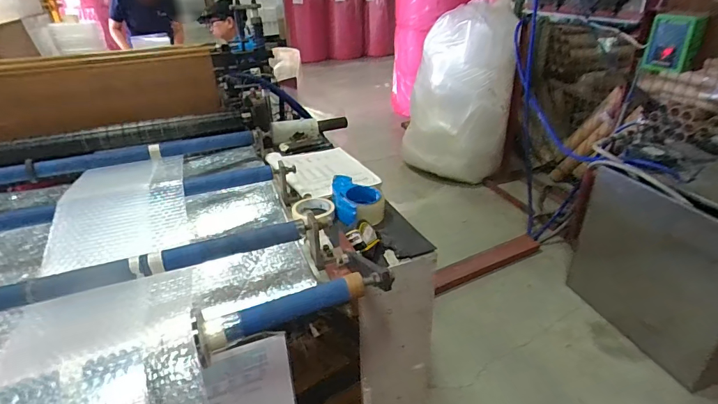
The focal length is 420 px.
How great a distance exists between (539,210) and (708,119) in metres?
0.797

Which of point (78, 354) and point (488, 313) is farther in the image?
point (488, 313)

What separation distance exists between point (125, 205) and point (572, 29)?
7.156ft

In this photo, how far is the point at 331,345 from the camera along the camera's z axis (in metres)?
0.784

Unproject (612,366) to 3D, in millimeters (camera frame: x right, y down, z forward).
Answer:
(839, 544, 1378)

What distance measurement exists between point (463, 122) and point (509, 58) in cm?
40.8

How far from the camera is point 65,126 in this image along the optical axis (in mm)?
1196

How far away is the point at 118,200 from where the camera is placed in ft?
2.726

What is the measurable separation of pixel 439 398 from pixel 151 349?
1.085m

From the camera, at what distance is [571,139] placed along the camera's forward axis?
2467 mm

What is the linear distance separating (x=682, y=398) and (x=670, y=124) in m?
1.151

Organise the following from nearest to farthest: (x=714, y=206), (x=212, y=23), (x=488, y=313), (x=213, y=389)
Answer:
(x=213, y=389), (x=714, y=206), (x=488, y=313), (x=212, y=23)

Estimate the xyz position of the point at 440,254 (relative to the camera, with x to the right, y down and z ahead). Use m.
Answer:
(0.555, 0.357, 2.821)

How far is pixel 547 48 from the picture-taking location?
8.446ft

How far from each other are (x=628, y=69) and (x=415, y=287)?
70.01 inches

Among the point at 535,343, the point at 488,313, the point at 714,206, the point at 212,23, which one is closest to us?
the point at 714,206

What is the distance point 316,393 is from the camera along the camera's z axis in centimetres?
86.1

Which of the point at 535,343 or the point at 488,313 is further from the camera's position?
the point at 488,313

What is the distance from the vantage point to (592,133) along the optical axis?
2211 millimetres

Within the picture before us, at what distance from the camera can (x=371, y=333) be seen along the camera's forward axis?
82.8cm

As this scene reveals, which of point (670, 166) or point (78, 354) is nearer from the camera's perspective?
point (78, 354)

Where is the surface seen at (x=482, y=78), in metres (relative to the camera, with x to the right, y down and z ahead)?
(0.685, -0.689, 2.317)

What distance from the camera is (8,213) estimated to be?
100.7 centimetres
